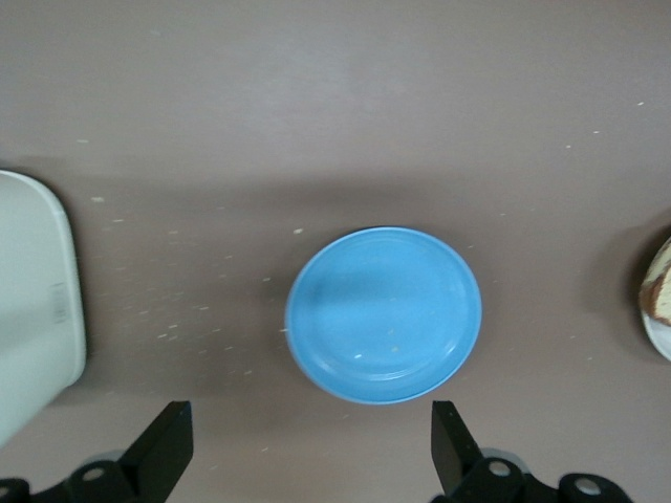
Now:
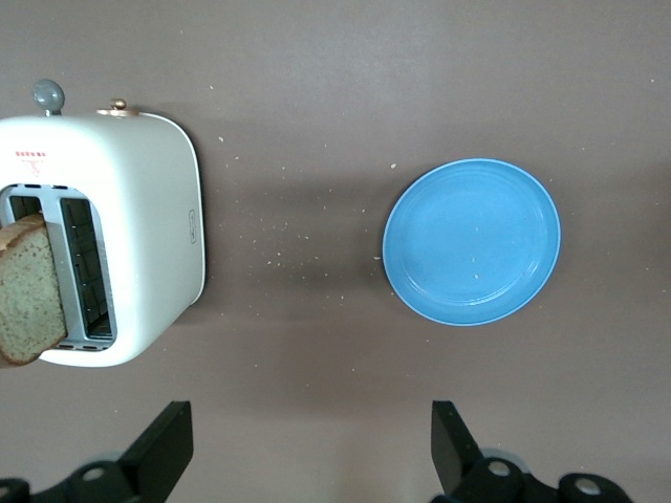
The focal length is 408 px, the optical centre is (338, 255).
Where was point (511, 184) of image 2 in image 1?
[427, 252]
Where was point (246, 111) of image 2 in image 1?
[127, 168]
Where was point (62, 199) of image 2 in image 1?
out of view
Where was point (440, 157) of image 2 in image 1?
[350, 222]
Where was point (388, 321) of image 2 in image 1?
[301, 397]
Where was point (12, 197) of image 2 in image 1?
out of view
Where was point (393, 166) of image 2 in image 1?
[298, 231]
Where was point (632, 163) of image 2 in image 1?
[553, 230]
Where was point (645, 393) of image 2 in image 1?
[575, 462]
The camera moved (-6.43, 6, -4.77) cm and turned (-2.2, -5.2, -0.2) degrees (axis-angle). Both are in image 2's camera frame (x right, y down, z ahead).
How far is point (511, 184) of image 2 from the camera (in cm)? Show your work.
Same point in image 1: (427, 252)
Lens distortion: small
Without the rotation = (427, 252) rotated by (2.2, 5.2, 0.2) degrees = (467, 236)
Shift in y = 236 - 184 = 52 px
Pixels from centre = 236 - 255 = -19 px
Depth = (focal length · move down - pixels from centre · move ahead) / shift = (408 · 6 - (-19) · (-4.77)) / 52 = (2448 - 90.63) / 52 = 2357.37 / 52 = 45.3 cm
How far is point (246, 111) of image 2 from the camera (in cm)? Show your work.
Same point in image 1: (127, 168)
Lens distortion: small
Without the rotation = (127, 168) rotated by (2.2, 5.2, 0.2) degrees = (171, 155)
Shift in x = 171 - 246 = -75 px
Pixels from centre = 171 - 338 = -167 px
Depth = (focal length · move right - pixels from centre · move ahead) / shift = (408 · (-6.43) - (-167) · (-4.77)) / (-75) = (-2623.44 - 796.59) / (-75) = -3420.03 / (-75) = 45.6 cm
